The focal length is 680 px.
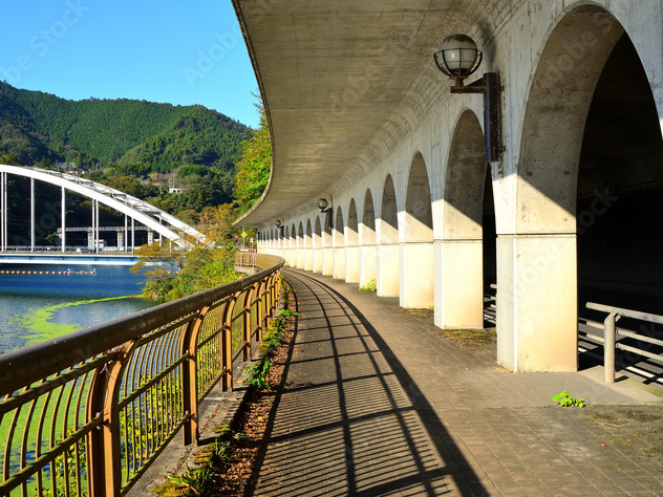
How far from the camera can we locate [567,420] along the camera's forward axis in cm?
630

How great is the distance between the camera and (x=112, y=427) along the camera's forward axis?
10.4ft

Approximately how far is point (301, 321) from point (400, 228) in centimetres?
413

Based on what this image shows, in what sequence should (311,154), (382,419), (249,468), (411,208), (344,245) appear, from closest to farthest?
1. (249,468)
2. (382,419)
3. (411,208)
4. (311,154)
5. (344,245)

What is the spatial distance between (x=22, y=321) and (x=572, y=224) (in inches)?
1352

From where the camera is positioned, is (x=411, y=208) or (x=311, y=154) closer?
(x=411, y=208)

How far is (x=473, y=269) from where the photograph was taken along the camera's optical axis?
12.6m

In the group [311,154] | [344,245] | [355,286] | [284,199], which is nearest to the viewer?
[311,154]

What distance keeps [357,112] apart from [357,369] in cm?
821

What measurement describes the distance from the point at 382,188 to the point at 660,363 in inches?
506

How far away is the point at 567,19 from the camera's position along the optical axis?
22.0ft

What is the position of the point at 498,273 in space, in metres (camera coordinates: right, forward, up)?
(2.23, 9.21, -0.33)

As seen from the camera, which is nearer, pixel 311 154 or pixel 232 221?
pixel 311 154

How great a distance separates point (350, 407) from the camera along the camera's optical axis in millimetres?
6808

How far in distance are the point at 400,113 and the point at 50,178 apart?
61.4 meters

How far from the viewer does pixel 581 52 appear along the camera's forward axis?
7224mm

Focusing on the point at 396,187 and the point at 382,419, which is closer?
the point at 382,419

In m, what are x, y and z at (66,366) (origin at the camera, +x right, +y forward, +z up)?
(-1.00, 2.54, -0.44)

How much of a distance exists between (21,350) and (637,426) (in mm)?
5470

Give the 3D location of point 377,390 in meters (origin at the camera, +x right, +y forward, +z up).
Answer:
(0.49, 7.50, -1.55)

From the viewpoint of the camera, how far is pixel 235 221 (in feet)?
153

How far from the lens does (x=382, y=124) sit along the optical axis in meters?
17.1

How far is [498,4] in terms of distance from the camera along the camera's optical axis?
838 centimetres
